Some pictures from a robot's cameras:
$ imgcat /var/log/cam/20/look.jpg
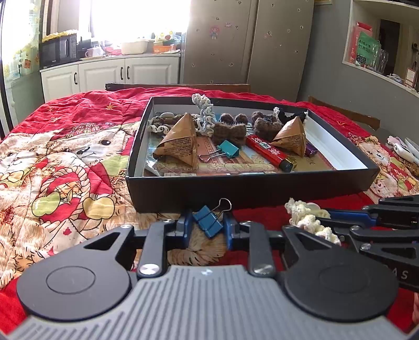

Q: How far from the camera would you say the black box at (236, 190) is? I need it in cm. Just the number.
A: 16.3
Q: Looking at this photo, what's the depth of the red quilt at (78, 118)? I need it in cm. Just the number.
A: 30.6
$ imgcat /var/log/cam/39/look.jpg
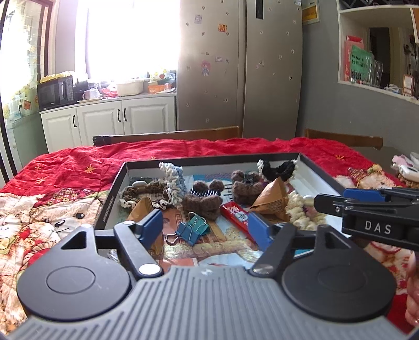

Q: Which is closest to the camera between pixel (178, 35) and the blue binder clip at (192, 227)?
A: blue binder clip at (192, 227)
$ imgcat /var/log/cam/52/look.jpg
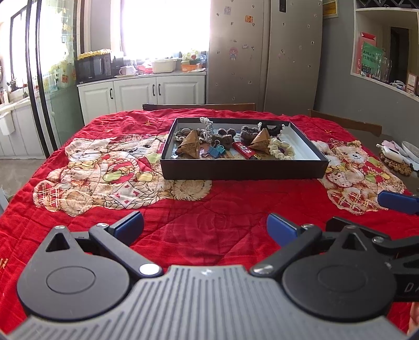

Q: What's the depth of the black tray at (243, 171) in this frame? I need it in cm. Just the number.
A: 33.3
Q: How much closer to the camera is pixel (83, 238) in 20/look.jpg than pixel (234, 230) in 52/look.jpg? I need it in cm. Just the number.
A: 12.0
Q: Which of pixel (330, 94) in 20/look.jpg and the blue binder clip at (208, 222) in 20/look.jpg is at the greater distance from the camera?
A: pixel (330, 94) in 20/look.jpg
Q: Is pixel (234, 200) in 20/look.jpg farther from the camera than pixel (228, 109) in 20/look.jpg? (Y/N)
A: N
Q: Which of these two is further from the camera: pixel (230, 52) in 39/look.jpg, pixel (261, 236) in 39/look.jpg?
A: pixel (230, 52) in 39/look.jpg
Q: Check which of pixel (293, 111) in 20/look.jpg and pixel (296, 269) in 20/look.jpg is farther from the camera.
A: pixel (293, 111) in 20/look.jpg
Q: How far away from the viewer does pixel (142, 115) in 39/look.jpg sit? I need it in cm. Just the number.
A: 152.6
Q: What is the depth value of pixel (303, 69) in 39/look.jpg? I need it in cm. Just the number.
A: 126.1
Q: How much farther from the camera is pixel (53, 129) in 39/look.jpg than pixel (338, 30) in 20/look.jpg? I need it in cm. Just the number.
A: 52.9
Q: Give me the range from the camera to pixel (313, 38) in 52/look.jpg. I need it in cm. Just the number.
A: 112.2
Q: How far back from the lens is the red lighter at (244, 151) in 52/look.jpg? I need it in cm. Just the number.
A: 40.0
